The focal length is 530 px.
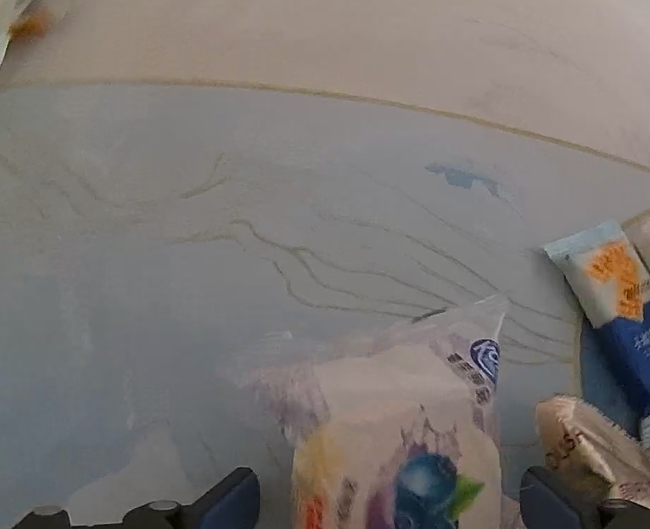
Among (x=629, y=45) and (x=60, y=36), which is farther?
(x=629, y=45)

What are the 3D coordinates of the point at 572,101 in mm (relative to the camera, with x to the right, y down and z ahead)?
(145, -104, 286)

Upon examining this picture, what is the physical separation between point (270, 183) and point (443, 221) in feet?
0.246

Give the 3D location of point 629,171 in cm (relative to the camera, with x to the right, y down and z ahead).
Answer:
(17.0, -6.0, 26.3)

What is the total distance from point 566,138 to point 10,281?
281mm

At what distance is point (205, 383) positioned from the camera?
0.176 metres

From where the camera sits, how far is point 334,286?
20.1 cm

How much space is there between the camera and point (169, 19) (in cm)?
27.9

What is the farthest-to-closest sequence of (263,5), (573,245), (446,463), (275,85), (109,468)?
(263,5), (275,85), (573,245), (109,468), (446,463)

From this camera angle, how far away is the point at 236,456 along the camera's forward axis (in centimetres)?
16.4

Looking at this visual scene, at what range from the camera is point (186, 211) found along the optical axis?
0.692ft

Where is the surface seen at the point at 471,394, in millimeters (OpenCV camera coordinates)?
(37, 32, 126)

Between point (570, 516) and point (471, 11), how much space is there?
0.324 meters

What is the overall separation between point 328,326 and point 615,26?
1.194ft

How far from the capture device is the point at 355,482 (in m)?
0.114

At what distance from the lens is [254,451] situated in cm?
16.6

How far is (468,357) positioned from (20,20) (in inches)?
11.83

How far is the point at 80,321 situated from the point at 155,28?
0.595 ft

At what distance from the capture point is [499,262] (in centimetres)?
21.6

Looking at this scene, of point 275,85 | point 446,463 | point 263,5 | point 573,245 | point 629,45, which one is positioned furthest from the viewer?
point 629,45

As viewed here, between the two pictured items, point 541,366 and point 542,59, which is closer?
point 541,366

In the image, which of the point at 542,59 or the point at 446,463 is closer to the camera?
the point at 446,463

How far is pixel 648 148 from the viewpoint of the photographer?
0.911ft
